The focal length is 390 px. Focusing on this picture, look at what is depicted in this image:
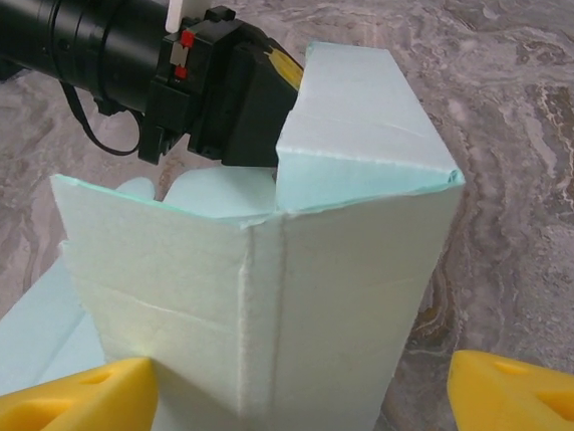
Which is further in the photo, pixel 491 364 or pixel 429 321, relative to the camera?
pixel 429 321

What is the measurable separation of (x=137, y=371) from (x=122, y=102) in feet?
0.549

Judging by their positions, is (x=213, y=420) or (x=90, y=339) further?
(x=90, y=339)

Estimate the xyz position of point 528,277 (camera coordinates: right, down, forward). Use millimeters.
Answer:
(149, 38, 235)

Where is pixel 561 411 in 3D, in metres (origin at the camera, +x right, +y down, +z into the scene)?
(0.051, 0.036, 0.069)

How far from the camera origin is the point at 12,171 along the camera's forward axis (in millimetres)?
404

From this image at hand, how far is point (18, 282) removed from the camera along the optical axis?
1.007 feet

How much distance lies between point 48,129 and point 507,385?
49.9cm

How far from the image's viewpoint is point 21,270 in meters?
0.314

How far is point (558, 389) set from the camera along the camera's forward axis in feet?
0.225

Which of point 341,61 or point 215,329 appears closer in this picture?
point 215,329

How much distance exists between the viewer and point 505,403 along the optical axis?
0.224 ft

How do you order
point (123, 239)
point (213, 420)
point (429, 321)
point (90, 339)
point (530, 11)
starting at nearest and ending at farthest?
1. point (123, 239)
2. point (213, 420)
3. point (429, 321)
4. point (90, 339)
5. point (530, 11)

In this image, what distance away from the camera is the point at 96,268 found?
0.078 meters

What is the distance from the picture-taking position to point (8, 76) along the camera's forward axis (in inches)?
8.97

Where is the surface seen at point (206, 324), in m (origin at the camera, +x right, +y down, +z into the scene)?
(-0.016, 0.021, 0.076)

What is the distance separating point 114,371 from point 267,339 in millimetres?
34

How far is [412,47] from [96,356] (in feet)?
1.343

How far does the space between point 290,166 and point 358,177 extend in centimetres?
1.4

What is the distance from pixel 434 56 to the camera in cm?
40.3

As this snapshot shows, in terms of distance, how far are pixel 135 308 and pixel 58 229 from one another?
304 millimetres

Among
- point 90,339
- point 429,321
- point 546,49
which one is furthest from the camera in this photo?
point 546,49

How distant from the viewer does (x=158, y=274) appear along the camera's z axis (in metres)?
0.073
